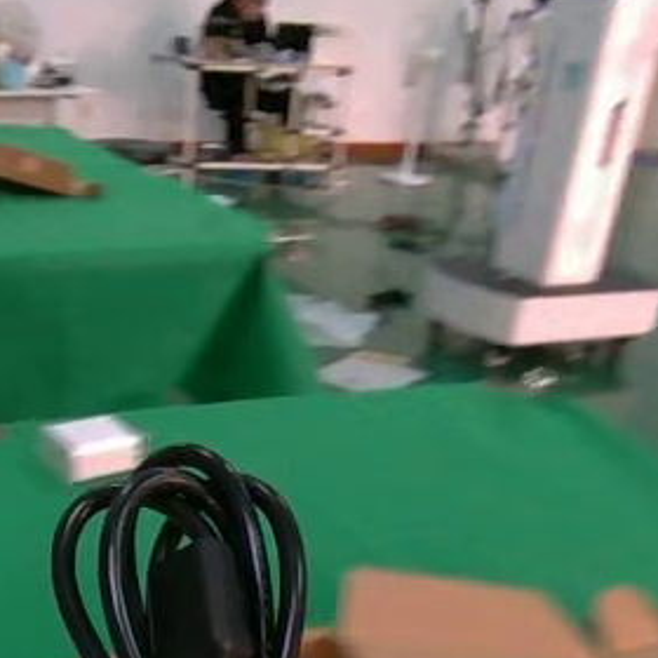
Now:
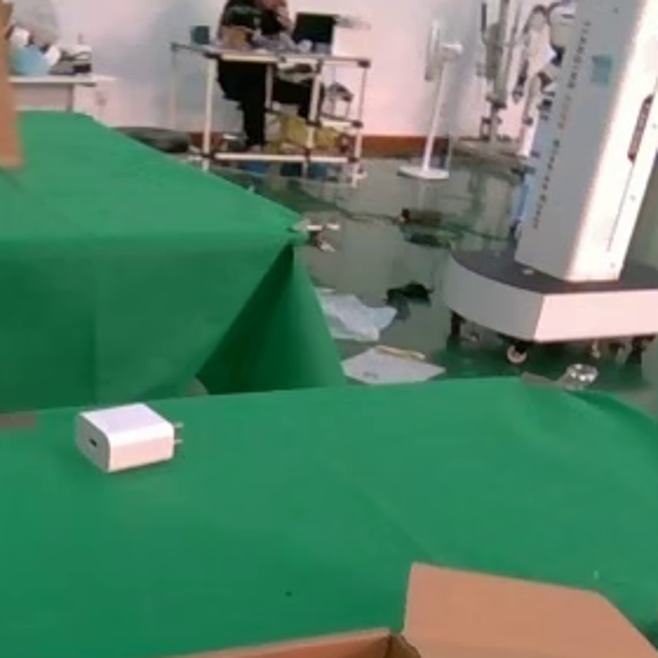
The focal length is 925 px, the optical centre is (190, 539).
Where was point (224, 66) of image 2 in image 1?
[206, 77]
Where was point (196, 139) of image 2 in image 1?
[176, 150]
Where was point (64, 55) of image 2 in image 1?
[45, 68]
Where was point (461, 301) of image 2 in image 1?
[442, 307]
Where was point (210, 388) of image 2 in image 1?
[188, 397]
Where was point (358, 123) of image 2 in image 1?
[339, 130]
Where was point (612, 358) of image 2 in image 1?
[587, 360]
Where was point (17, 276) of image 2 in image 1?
out of view
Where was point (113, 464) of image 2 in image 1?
[77, 475]
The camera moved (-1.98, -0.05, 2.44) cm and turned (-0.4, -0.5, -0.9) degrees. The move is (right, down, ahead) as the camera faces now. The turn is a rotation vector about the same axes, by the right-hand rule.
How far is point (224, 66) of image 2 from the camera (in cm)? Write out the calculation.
In image 1: (206, 77)
Lens distortion: small
Corrected for the turn = (206, 77) rotated by (0.4, 0.5, 0.9) degrees = (221, 69)
Shift in x = 221 − 224 = -3 px, too small to triangulate
Depth ≈ 536.7 cm
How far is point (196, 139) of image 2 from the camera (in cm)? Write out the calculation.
In image 1: (176, 150)
Lens distortion: small
Corrected for the turn = (176, 150) rotated by (0.4, 0.5, 0.9) degrees = (190, 142)
Shift in x = 190 − 196 = -6 px, too small to triangulate
Depth ≈ 561.7 cm
